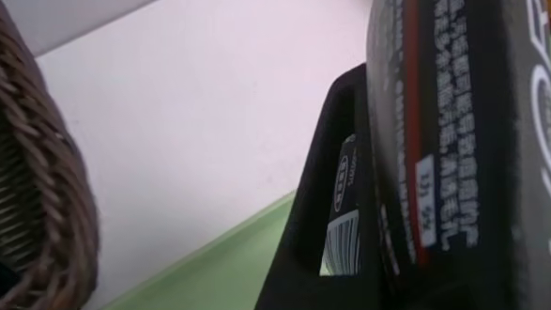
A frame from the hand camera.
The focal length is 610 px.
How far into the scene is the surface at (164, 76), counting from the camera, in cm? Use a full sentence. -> Measured from the camera, the surface at (164, 76) is 36.6 cm away.
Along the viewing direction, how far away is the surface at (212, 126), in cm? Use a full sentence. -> From the viewpoint of this photo, the surface at (212, 126) is 34.5 cm away.
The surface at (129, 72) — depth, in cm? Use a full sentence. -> The z-distance from the camera to the surface at (129, 72) is 37.0 cm.
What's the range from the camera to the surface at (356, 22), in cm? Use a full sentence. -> Relative to the camera, the surface at (356, 22) sits at a depth of 36.2 cm.
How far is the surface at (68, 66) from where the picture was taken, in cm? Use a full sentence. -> The camera sees the surface at (68, 66) at a depth of 37.8 cm.
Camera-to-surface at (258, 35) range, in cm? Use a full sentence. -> The distance from the camera to the surface at (258, 35) is 36.9 cm.
